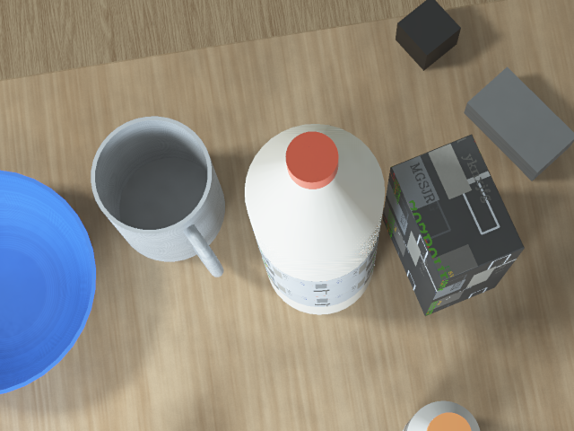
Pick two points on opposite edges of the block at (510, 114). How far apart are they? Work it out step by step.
True span ≈ 8.2 cm
Edges: (484, 87), (555, 159)
Span in the image = √((555 − 484)² + (159 − 87)²) = 101 px
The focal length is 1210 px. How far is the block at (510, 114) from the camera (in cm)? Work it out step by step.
Distance = focal length × true span / span in the image = 1210 × 8.2 / 101 = 98.2 cm
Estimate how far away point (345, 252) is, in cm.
74.9
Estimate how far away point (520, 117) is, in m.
0.98
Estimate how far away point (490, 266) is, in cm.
83.6
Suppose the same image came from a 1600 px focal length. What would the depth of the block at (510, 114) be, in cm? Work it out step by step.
Distance = focal length × true span / span in the image = 1600 × 8.2 / 101 = 129.9 cm
